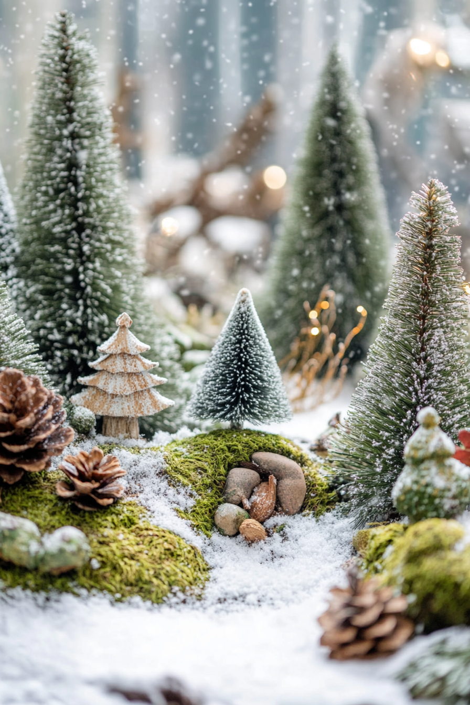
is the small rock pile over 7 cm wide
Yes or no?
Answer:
No.
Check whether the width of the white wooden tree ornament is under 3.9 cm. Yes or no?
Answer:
No.
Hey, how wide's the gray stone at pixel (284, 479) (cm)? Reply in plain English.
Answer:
About 2.1 cm, judging by the image.
